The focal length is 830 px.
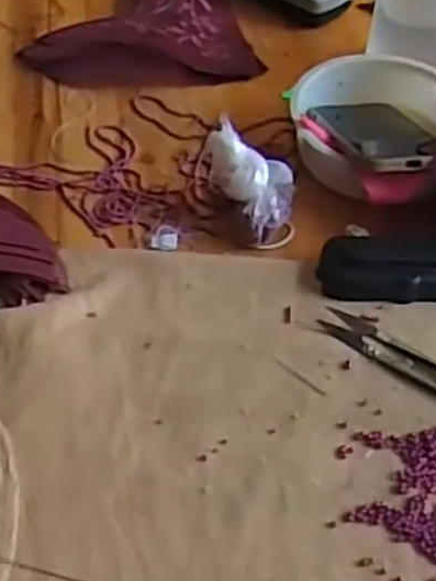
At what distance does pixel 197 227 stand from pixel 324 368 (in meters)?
0.16

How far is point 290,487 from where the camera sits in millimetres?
472

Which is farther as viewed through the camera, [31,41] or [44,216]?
[31,41]

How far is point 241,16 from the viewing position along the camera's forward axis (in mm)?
836

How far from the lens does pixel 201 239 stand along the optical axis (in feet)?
2.03

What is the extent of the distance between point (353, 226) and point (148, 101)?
0.23 m

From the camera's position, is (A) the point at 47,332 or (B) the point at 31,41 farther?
(B) the point at 31,41

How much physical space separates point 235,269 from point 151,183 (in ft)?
0.39

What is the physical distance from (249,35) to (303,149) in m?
0.20

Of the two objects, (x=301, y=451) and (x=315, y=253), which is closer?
(x=301, y=451)

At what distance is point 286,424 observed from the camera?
49.9 centimetres

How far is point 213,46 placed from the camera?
781mm

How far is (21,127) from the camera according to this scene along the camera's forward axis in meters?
0.70

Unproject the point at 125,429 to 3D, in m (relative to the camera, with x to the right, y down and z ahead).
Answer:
(-0.055, 0.083, 0.493)

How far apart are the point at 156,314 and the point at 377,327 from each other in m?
0.15

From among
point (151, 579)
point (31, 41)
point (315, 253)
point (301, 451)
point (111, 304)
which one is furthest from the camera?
point (31, 41)

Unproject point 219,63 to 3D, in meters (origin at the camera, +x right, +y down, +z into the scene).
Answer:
(0.001, -0.207, 0.766)

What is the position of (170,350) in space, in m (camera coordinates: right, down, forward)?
(-0.030, 0.038, 0.528)

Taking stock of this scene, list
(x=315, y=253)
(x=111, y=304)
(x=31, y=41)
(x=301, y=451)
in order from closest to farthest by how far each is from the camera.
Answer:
(x=301, y=451) < (x=111, y=304) < (x=315, y=253) < (x=31, y=41)

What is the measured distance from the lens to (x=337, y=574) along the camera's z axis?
0.44m

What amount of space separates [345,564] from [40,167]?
391 mm

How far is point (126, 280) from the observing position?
0.57 metres

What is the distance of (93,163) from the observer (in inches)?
26.34
